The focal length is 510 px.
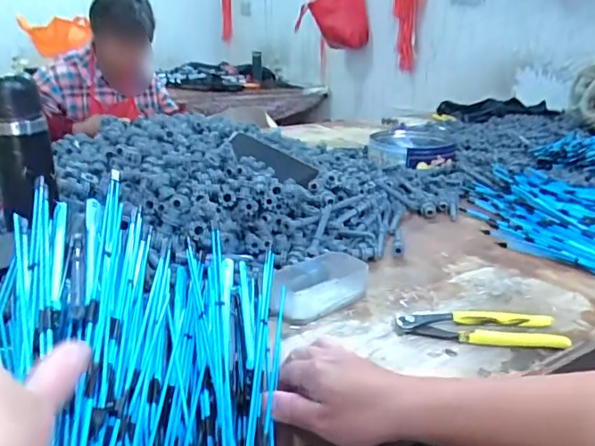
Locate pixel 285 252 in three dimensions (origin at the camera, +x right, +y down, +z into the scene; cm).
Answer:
(-1.7, 3.9, 66.8)

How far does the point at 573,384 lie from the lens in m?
0.328

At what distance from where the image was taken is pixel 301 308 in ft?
1.805

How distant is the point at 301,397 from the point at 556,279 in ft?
1.377

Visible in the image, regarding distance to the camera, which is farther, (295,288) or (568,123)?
(568,123)

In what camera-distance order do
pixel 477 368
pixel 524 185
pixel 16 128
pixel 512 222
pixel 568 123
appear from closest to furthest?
pixel 477 368, pixel 16 128, pixel 512 222, pixel 524 185, pixel 568 123

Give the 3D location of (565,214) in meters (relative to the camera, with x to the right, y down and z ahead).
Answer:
(0.417, -0.013, 0.791)

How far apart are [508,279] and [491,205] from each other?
0.270 meters

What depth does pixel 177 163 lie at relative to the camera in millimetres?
745

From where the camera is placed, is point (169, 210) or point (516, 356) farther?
point (169, 210)

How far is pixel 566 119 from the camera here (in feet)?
4.971

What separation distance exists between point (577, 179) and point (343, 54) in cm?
200.7

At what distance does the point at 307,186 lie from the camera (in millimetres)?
779

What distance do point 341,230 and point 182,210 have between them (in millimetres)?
225

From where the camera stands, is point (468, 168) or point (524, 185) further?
point (468, 168)

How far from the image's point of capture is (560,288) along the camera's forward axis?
24.20 inches

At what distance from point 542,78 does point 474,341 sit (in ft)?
5.021

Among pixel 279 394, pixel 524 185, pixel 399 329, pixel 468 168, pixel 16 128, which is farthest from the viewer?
pixel 468 168

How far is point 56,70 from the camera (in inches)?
70.25

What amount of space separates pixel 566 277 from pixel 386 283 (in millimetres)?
232

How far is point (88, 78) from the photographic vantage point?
1.829 meters

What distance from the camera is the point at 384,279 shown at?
0.640 metres

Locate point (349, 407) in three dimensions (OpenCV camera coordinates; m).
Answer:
(0.035, 0.124, 0.342)
